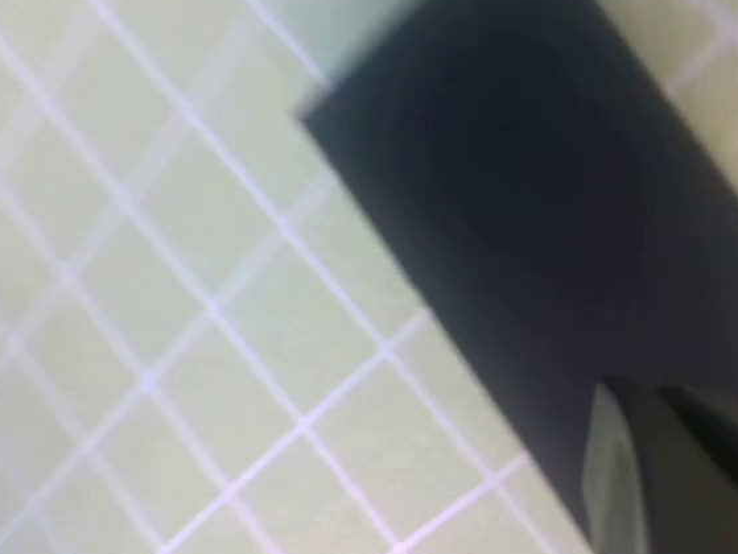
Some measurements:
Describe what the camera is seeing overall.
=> The view is a blurry close-up of a pale greenish-beige surface crossed by light lilac lines that form a slanted grid. A dark, straight-edged shape covers much of the right side, and part of what looks like the gripper shows at the lower right.
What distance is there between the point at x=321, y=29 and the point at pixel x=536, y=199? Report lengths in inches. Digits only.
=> 3.8
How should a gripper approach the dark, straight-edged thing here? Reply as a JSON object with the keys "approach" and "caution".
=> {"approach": "Line the jaws up with its slanted straight sides and close slowly.", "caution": "The view is blurry and its height is unclear, so get a clearer look before gripping."}
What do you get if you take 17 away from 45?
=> 28
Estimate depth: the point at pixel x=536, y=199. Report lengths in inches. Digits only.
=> 7.7
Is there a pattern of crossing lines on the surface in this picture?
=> Yes, a grid pattern.
